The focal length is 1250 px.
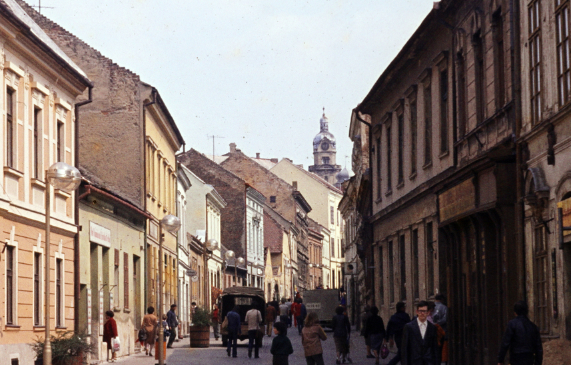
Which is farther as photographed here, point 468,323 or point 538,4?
point 468,323

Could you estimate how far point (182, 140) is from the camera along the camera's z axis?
57.8 meters

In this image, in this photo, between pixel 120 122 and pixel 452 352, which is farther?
pixel 120 122

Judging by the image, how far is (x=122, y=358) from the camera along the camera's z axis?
37268 mm

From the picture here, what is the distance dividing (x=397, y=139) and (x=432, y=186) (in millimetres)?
7659

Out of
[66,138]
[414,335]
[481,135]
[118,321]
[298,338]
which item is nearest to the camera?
[414,335]

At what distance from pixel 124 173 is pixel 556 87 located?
1038 inches

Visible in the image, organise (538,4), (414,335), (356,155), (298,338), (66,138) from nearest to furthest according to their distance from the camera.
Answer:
1. (414,335)
2. (538,4)
3. (66,138)
4. (298,338)
5. (356,155)

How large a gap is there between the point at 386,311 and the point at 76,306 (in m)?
12.3

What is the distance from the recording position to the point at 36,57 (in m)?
28.8

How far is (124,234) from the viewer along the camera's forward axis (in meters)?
40.2

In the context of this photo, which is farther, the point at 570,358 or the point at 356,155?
the point at 356,155

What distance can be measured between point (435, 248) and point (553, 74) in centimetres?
1170

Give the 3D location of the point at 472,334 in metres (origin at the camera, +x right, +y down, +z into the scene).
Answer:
(3.98, 3.26, 27.03)

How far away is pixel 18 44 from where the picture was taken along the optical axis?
26.9 metres

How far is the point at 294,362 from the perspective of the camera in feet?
109

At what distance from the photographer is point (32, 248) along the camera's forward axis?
28210 millimetres

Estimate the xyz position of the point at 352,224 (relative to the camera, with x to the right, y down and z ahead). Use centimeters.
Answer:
(425, 268, 7966)

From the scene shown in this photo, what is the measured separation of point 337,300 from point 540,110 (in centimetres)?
4276

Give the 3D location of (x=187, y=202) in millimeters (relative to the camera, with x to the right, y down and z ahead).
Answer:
(-5451, 1095, 69577)

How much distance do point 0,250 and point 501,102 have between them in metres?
10.4

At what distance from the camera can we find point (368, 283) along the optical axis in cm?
4692

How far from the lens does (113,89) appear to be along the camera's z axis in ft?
146
